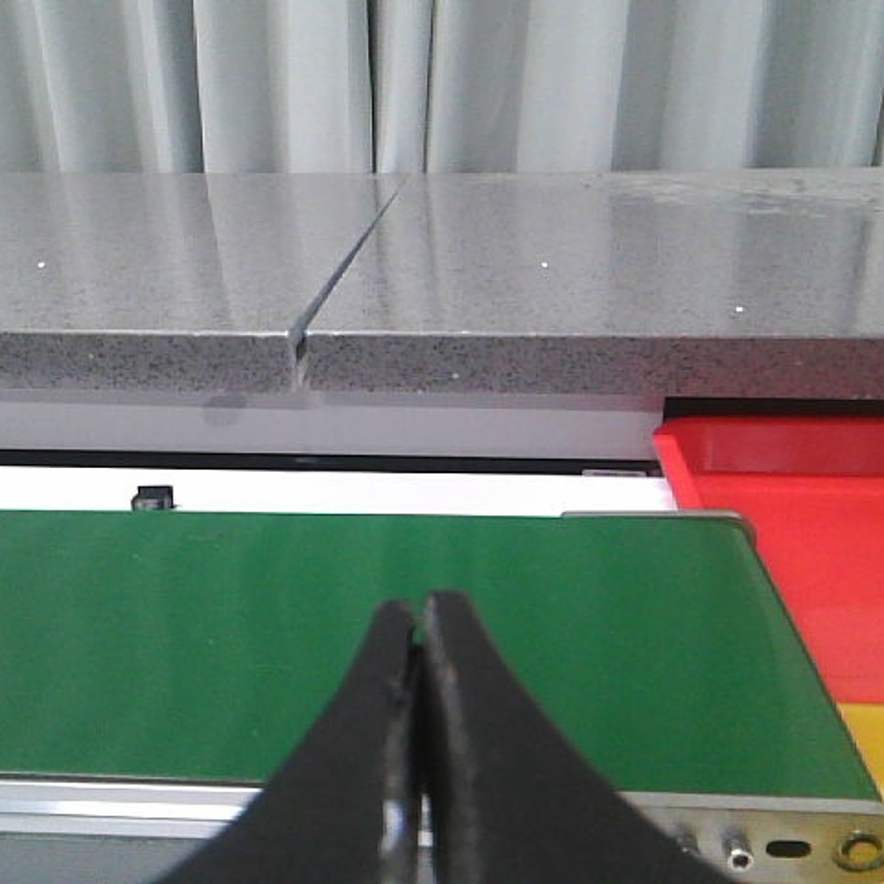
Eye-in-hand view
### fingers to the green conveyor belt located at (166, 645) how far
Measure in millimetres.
219 millimetres

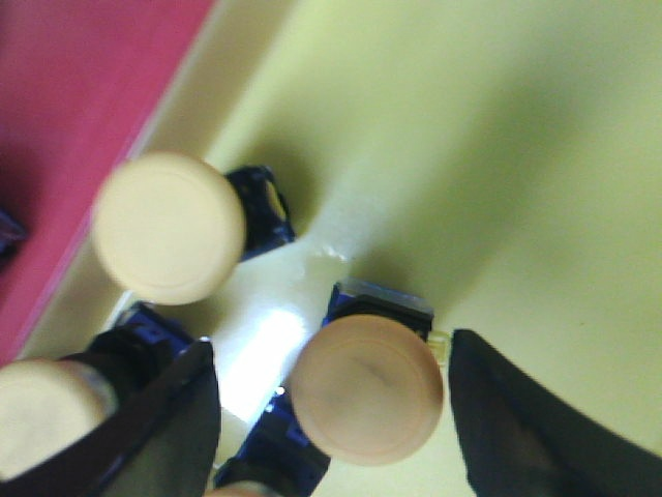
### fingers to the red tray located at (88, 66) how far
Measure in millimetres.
166 millimetres

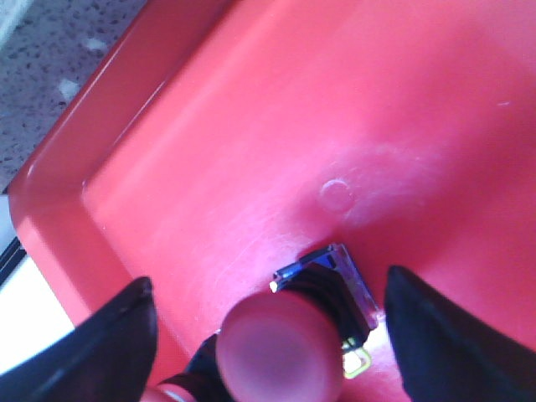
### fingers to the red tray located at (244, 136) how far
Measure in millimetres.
102 millimetres

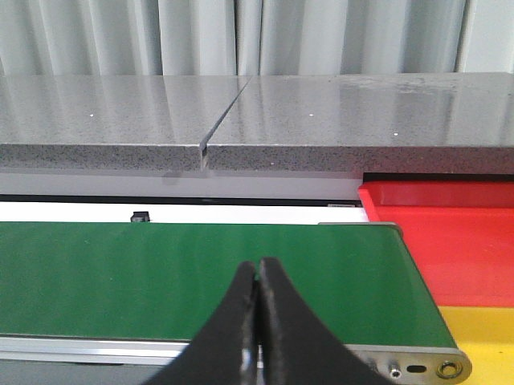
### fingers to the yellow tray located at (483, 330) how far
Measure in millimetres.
298 millimetres

